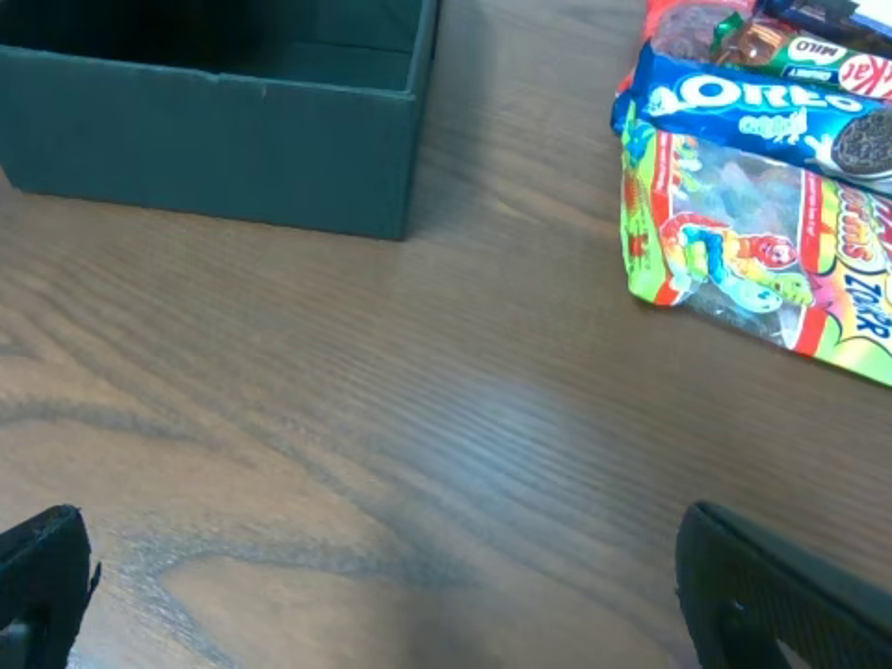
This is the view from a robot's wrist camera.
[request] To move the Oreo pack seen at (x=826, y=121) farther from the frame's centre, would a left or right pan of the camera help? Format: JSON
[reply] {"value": "left"}
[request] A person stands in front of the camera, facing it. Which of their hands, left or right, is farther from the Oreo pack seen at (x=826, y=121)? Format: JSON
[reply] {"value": "right"}
